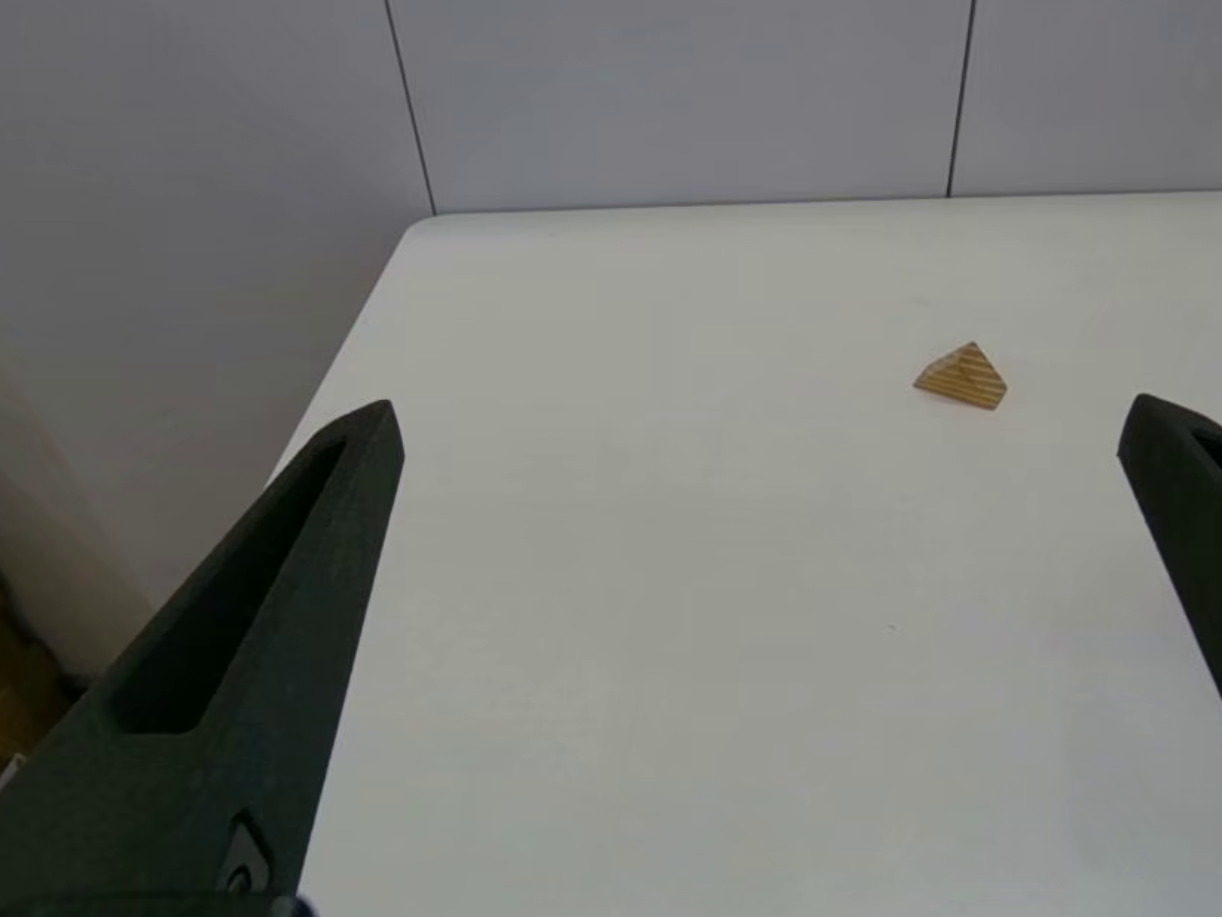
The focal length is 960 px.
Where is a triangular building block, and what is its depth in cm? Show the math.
Position in the image: (964, 378)
Opposite edges: (933, 362), (1006, 386)
Span in the image = sqrt((1006 - 933)**2 + (386 - 362)**2) = 77 px
Actual span ~ 4.3 cm
Distance from the camera = focal length * actual span / span in the image = 960 * 4.3 / 77 = 53.6 cm
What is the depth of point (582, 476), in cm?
49.3
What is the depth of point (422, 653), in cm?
40.9
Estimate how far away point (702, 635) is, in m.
0.413
